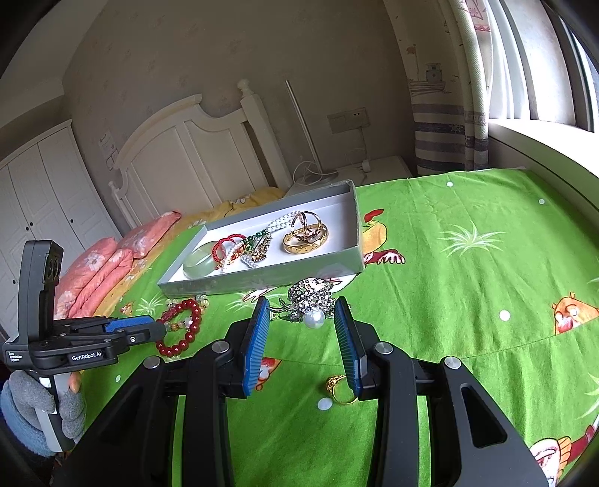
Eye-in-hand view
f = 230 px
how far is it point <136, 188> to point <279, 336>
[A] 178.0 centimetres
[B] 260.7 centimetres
A
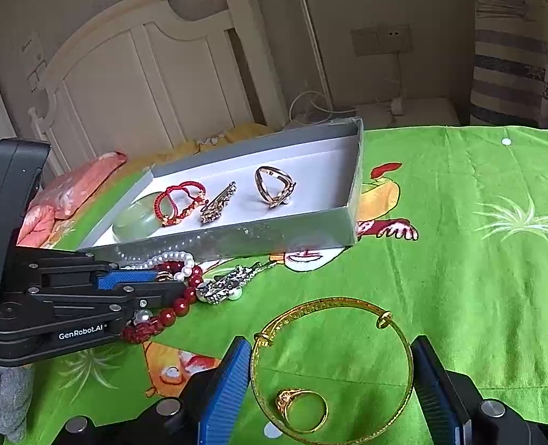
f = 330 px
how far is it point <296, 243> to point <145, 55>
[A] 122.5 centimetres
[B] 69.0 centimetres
A
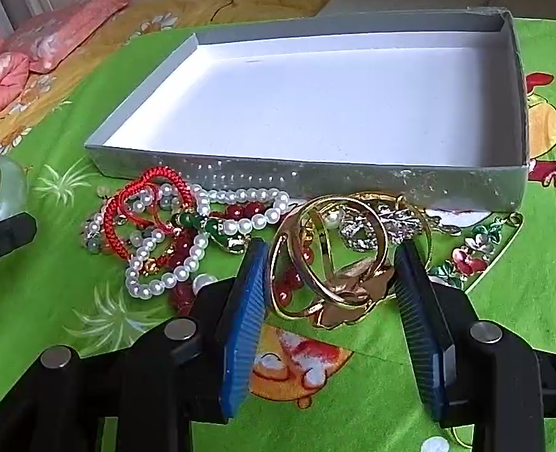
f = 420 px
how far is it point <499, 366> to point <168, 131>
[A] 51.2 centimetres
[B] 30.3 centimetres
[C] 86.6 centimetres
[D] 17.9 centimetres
B
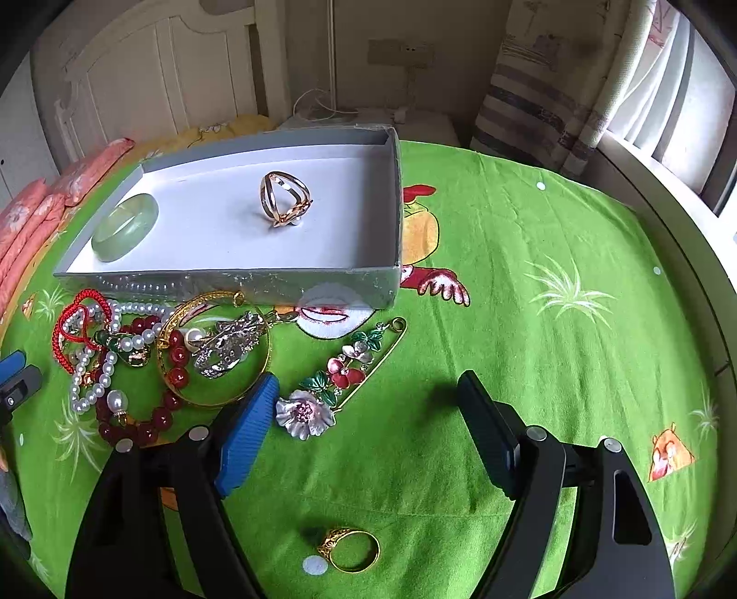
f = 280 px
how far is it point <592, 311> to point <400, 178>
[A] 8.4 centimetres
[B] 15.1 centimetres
B
